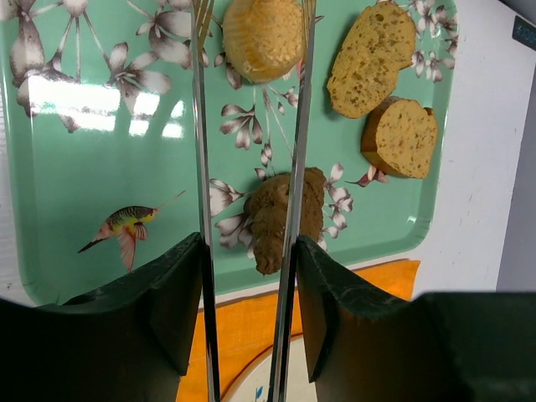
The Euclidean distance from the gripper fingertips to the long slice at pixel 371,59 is 0.239m.
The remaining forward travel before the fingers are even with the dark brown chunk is 0.069m.
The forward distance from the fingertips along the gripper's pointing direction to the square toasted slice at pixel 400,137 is 0.200m.
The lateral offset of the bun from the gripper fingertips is 0.005m right.
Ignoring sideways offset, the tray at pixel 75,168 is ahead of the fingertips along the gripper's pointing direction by 0.070m.
